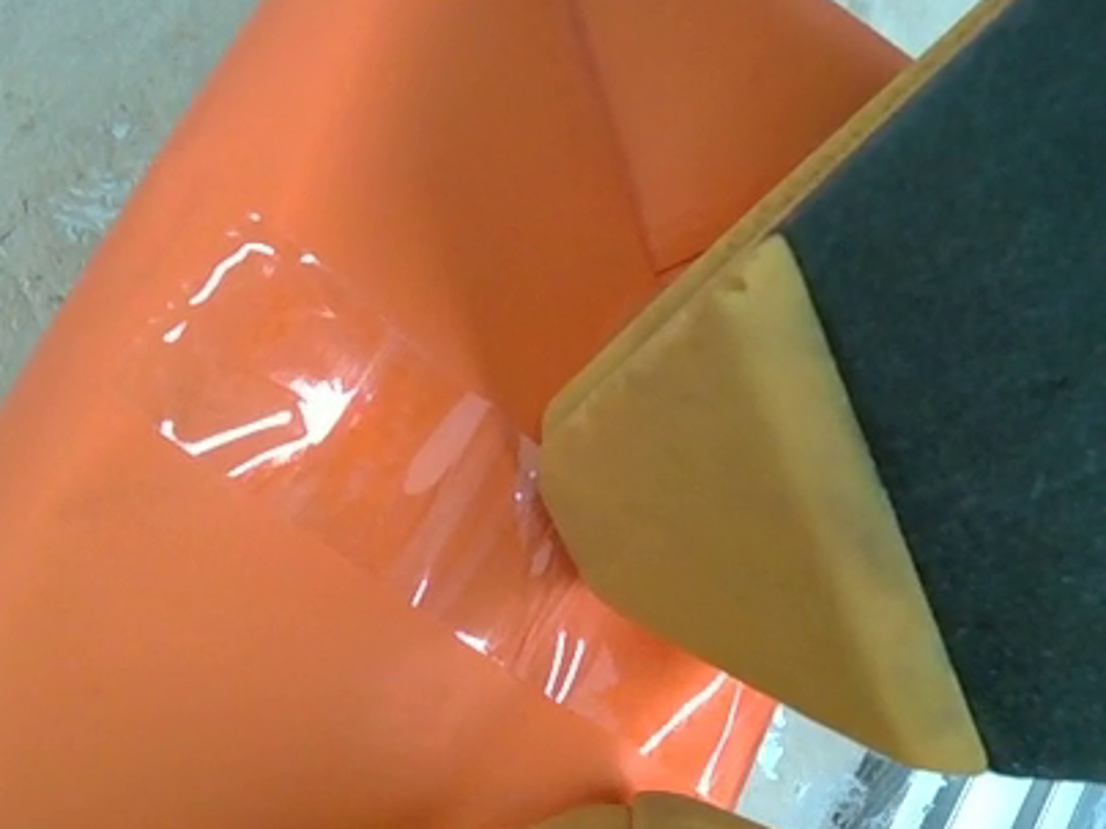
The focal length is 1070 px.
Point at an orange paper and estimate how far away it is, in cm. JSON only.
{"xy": [236, 641], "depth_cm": 8.4}
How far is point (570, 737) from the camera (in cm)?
9.4
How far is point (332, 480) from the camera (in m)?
0.087
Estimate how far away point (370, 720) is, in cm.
8.7
